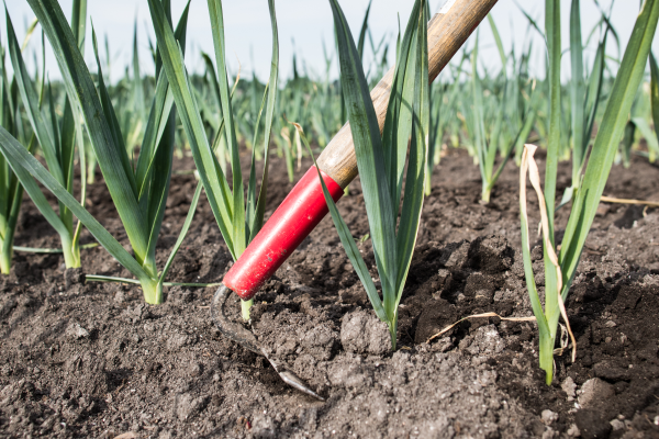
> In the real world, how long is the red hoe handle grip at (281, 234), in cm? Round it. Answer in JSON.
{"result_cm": 13}
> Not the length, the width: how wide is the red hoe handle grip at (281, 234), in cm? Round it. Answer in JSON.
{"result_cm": 3}
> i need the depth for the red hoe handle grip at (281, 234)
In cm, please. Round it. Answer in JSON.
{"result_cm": 42}
